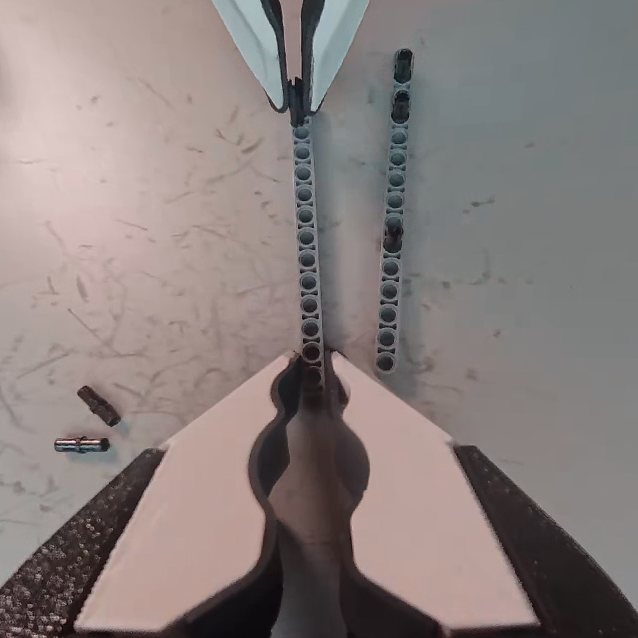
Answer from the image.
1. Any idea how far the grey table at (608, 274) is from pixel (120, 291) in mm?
167
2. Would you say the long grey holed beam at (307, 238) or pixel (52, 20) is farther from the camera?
pixel (52, 20)
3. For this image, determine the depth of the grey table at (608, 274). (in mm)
159
